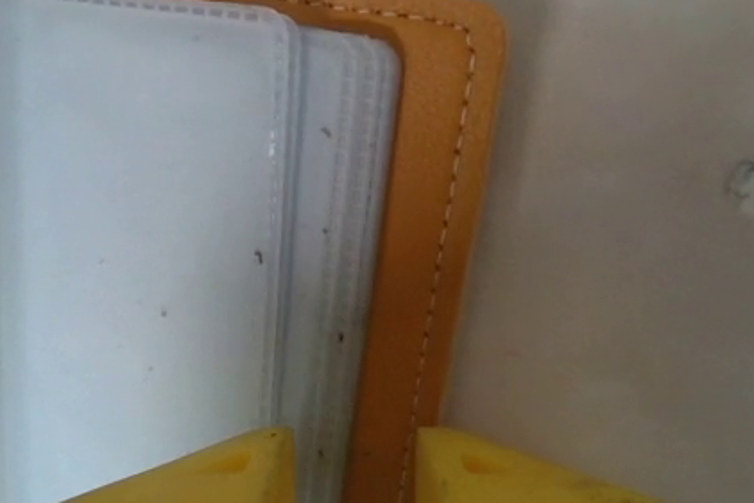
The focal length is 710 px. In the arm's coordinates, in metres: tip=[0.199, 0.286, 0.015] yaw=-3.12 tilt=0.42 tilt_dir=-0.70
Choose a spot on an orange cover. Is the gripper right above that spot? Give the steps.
Orange cover: pixel (446, 36)
Where the gripper would land: (361, 455)
Gap right in the image ≈ 0.010 m
Gap up in the image ≈ 0.055 m
Image right, in the arm's axes = (cos(yaw), sin(yaw)) = (cos(-3.12), sin(-3.12)) = (-1.000, -0.022)
Image up, in the arm's axes = (-sin(yaw), cos(yaw)) = (0.022, -1.000)
Move = gap right · image right + gap up · image up = 0.010 · (-1.000, -0.022) + 0.055 · (0.022, -1.000) = (-0.009, -0.055) m
New position = tip + move = (0.199, 0.286) + (-0.009, -0.055) = (0.190, 0.231) m
Distance to move = √((-0.009)² + (-0.055)²) = 0.056 m
Lined up (within 0.02 m)? 0.056 ≥ 0.02, so no
